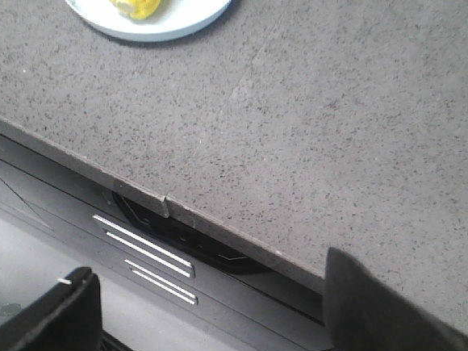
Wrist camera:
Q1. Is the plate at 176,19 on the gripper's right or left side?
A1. Left.

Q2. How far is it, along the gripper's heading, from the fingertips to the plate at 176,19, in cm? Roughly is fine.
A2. Approx. 32 centimetres.

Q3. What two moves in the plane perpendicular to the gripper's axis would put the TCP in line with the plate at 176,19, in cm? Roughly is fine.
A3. Left 4 centimetres; up 8 centimetres.

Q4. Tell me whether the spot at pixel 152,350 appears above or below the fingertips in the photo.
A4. Below.

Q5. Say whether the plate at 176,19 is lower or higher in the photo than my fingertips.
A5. Higher.

